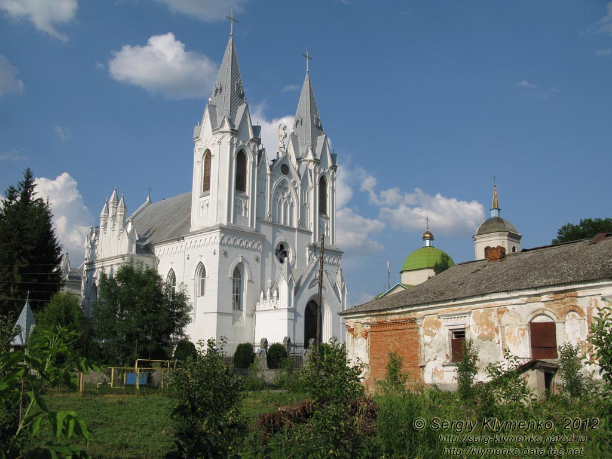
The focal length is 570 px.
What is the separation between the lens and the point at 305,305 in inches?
1620

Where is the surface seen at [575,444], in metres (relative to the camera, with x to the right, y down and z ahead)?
(4.50, 3.59, 9.45)

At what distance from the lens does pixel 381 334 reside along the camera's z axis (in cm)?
2322

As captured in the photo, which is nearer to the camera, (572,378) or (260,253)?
(572,378)

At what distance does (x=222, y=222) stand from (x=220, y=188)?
101 inches

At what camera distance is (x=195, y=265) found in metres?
40.6

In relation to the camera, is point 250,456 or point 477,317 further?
point 477,317

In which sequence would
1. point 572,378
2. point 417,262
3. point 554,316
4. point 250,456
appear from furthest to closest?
point 417,262 > point 554,316 > point 572,378 > point 250,456

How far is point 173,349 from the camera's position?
33.0 metres

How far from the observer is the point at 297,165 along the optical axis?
4794 cm

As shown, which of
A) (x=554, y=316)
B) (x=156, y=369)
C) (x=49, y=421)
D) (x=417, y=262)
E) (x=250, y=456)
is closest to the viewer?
(x=49, y=421)

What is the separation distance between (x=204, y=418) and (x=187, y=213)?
135 ft

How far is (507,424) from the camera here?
9.98 m

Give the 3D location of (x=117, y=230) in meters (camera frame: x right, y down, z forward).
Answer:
(-15.75, 0.12, 47.31)

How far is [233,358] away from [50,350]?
108 ft

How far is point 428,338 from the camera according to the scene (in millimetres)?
21234

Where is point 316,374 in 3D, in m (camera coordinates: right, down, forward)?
(0.15, 2.12, 8.30)

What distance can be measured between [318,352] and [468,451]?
3.56m

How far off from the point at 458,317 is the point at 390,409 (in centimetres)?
911

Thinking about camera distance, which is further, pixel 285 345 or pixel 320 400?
pixel 285 345

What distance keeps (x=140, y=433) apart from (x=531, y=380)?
35.6 feet

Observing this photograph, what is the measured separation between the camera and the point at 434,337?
21.0 meters

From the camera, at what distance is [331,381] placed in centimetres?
808
